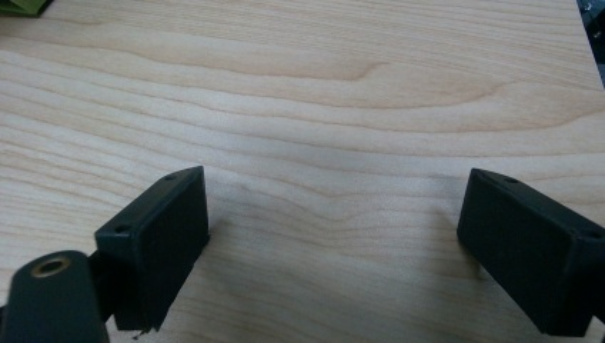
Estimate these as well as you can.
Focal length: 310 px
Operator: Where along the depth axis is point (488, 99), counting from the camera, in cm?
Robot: ~12.6 centimeters
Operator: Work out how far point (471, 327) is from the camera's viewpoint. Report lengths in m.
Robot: ~0.088 meters
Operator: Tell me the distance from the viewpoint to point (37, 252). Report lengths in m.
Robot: ~0.099 meters
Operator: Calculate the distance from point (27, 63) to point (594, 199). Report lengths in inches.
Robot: ~9.1 inches
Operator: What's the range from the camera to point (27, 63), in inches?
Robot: ~5.4 inches
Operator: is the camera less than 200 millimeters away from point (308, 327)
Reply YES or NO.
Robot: YES
